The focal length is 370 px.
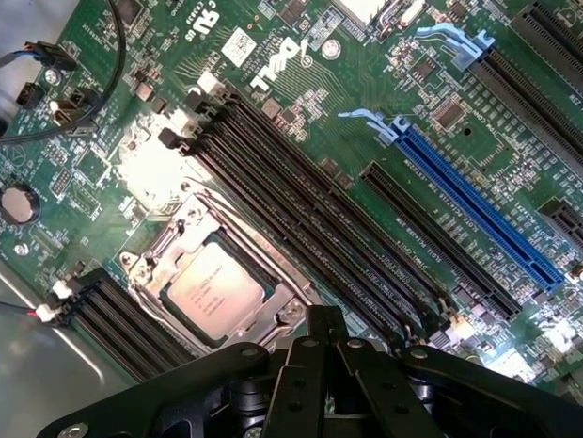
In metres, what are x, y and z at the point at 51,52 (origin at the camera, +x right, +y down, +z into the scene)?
(-0.113, -0.079, 0.174)

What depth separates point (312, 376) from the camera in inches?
3.62

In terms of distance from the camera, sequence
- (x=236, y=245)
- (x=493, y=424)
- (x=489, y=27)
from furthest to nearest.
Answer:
(x=236, y=245), (x=489, y=27), (x=493, y=424)

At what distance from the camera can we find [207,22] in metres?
0.17

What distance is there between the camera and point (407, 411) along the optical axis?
0.08m

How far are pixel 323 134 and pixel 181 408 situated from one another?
0.402ft

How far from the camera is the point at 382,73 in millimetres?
156

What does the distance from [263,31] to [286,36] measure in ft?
0.03

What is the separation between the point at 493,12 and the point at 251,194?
0.12 m

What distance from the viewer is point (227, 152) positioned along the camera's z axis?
0.17 meters

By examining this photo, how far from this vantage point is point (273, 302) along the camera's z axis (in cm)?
18.3

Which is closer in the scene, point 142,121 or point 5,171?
point 142,121

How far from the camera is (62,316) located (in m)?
0.21

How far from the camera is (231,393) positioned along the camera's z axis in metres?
0.10

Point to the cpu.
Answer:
(214,287)

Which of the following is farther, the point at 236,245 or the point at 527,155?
the point at 236,245

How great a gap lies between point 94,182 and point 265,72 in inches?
4.30

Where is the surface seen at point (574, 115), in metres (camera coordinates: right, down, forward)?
(0.111, -0.041, 0.144)
